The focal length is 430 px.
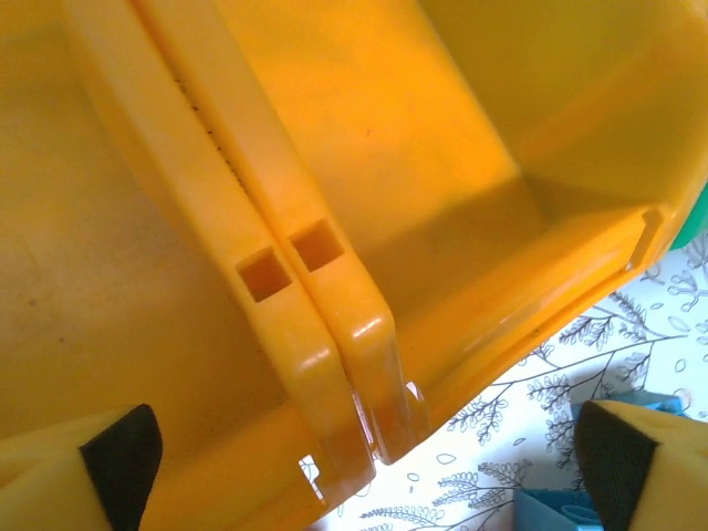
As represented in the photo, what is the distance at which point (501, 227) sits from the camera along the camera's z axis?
16.7cm

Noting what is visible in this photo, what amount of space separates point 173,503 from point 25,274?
83 mm

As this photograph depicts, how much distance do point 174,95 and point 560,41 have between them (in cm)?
11.7

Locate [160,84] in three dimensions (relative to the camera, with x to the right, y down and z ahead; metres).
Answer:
(-0.032, -0.029, 0.069)

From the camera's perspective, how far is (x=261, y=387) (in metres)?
0.136

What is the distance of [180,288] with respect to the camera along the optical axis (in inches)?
5.33

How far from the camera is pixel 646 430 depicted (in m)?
0.074

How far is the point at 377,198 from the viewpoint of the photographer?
0.511 ft

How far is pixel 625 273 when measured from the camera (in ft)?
0.460

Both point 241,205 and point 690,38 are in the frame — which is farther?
point 690,38

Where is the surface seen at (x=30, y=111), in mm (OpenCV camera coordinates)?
(-102, -48, 133)

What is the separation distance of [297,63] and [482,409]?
143mm

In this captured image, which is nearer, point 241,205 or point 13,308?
point 241,205

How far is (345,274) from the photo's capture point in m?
0.071

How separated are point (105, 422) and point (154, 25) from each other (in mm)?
72

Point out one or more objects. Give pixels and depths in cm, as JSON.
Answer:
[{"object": "orange bins", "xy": [277, 222], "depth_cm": 6.9}]

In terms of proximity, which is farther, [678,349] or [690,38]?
[678,349]

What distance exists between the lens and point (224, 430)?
132mm
